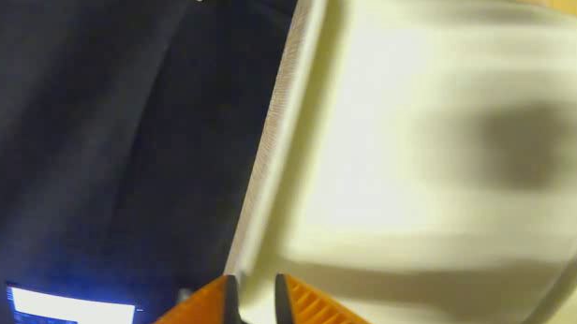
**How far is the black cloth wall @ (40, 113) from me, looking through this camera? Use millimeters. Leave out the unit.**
575

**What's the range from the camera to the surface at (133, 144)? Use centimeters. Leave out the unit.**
71.7

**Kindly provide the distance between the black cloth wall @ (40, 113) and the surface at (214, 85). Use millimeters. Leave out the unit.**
481

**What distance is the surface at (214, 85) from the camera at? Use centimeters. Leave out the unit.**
79.8

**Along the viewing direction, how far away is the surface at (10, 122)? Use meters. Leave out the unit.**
0.531

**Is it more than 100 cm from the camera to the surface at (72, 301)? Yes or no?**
no

